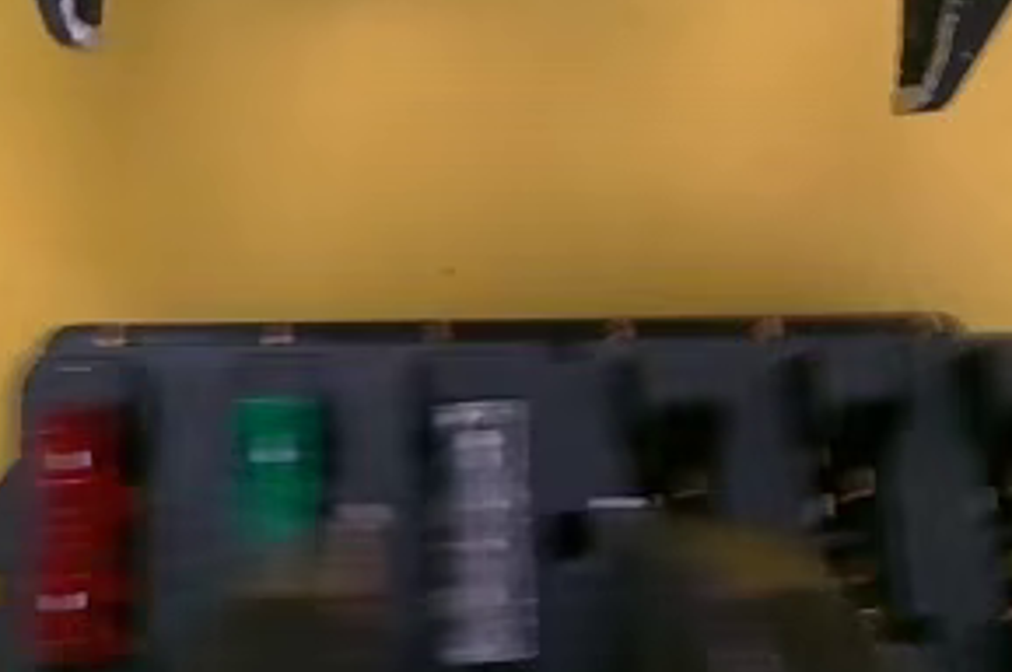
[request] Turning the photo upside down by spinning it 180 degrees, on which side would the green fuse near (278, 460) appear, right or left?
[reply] Right
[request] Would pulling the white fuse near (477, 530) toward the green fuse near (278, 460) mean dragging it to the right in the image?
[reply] No
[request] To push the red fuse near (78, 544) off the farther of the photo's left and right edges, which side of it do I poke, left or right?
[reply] Left
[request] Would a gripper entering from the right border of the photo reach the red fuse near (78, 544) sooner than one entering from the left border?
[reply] No
